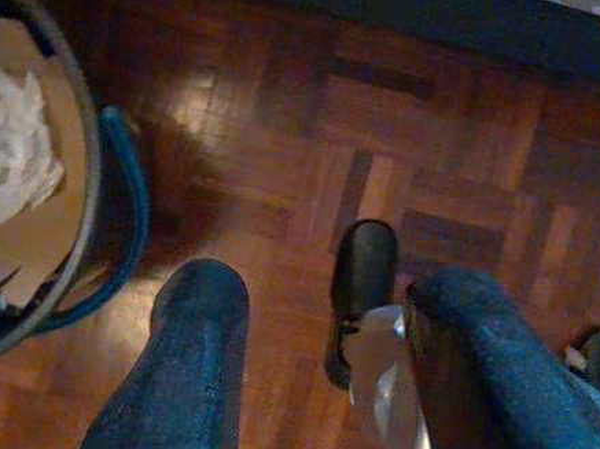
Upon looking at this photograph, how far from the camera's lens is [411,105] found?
0.654 meters

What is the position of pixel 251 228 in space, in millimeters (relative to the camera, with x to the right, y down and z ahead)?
(-58, 6, 665)

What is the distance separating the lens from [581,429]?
6.0 centimetres

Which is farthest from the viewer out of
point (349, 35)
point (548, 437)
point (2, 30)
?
point (349, 35)

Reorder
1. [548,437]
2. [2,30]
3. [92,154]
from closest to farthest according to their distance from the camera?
[548,437]
[92,154]
[2,30]

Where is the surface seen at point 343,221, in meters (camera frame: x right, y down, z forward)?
(0.051, -0.002, 0.660)

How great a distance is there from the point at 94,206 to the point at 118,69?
1.056 ft

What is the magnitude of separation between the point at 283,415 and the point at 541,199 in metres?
0.401

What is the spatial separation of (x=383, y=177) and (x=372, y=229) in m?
0.062

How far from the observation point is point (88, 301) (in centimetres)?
46.7

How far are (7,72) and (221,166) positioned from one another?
0.801ft

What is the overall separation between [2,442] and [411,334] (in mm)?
752

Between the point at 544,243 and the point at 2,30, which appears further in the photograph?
the point at 544,243

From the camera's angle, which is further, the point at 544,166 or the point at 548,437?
the point at 544,166

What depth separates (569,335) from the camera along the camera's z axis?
0.662 meters

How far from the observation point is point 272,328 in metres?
0.666

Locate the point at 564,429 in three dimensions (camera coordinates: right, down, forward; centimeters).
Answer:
(2.9, 2.2, 6.0)

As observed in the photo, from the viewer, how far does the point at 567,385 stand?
6.5 cm

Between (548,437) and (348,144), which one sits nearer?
(548,437)

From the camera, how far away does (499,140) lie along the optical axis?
2.145 feet

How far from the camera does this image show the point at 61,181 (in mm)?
514

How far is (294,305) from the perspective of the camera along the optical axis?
2.176ft

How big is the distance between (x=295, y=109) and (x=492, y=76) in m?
0.228
